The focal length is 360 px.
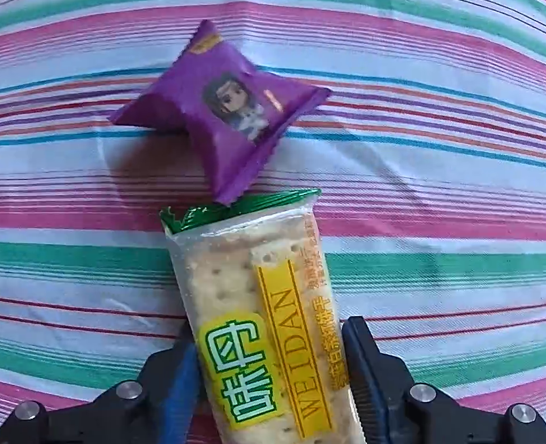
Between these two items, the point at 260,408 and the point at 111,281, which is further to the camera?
the point at 111,281

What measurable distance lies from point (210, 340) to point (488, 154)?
139mm

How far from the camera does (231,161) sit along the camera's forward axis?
109 mm

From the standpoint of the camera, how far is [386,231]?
0.426ft

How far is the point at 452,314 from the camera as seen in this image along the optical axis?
4.94 inches

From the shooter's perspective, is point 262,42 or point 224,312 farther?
point 262,42

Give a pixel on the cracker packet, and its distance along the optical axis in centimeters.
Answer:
(271, 349), 10.2 centimeters

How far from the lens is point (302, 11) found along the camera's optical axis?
14.3 cm

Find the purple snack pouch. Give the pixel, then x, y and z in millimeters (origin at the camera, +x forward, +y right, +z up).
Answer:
[222,116], at (108, -16, 34)

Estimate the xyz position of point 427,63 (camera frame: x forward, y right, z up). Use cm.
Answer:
(14.3, 7.2, 7.4)

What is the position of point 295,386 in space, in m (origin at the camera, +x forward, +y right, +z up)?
(0.102, 0.007, -0.051)

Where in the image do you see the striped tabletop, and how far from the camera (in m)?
(478, 150), 0.137 m

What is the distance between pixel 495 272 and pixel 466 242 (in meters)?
0.020

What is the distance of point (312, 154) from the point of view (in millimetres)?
133

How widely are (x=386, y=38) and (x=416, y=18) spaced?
0.026m

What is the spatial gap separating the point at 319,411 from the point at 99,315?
3.40 inches

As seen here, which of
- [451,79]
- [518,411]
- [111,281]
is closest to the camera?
[518,411]

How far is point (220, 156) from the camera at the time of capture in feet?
0.356

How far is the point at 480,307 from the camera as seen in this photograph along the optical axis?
126 millimetres

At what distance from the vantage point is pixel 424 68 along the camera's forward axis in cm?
14.2
